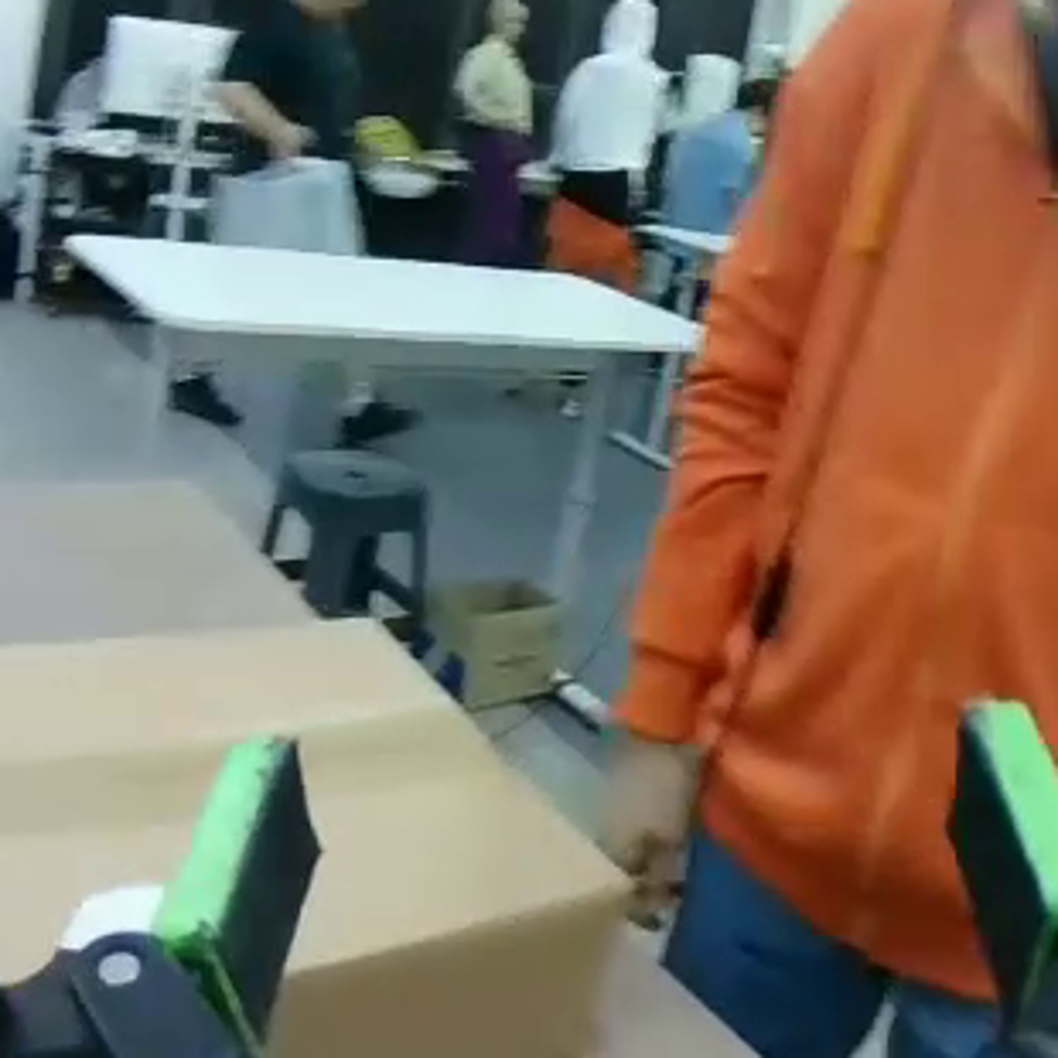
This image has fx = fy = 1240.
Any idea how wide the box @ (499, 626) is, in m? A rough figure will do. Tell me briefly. I'd put it at 0.2 meters.
